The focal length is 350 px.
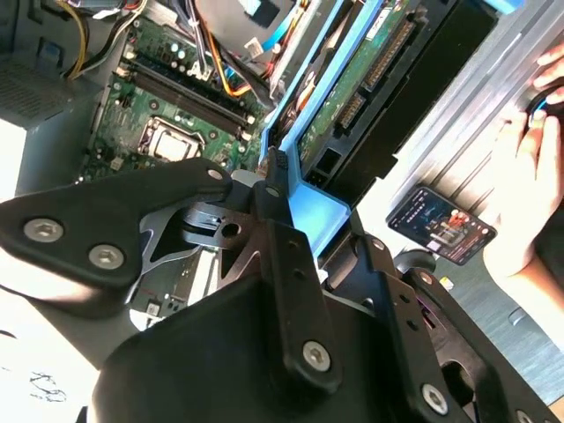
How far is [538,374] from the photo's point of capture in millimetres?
2061

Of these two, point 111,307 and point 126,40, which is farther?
point 126,40

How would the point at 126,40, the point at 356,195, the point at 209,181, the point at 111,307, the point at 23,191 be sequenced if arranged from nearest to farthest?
the point at 111,307 → the point at 209,181 → the point at 356,195 → the point at 23,191 → the point at 126,40

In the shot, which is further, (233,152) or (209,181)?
(233,152)

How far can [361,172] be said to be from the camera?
0.129m

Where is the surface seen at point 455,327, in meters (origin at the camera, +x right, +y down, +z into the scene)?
(0.050, 0.034, 0.099)

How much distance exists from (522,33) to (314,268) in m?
0.454

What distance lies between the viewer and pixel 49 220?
0.221 ft

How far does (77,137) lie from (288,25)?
26.3cm

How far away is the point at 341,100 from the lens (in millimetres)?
128

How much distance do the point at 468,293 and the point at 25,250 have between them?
1.978 metres

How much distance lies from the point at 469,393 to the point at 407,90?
3.57 inches

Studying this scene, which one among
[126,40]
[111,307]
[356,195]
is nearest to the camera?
[111,307]

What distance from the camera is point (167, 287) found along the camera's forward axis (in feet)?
1.356

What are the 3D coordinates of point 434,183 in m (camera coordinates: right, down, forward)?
(0.211, -0.036, 0.480)

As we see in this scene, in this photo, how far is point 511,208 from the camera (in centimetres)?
48.1

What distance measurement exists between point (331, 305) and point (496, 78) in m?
0.445

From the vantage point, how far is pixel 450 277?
1.675 m

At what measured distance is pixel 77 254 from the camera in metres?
0.064

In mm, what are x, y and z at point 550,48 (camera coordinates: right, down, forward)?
(308, -184, 395)

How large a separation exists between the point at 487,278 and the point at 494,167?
4.798 feet

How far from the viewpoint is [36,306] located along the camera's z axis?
62mm

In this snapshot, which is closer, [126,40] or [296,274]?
[296,274]
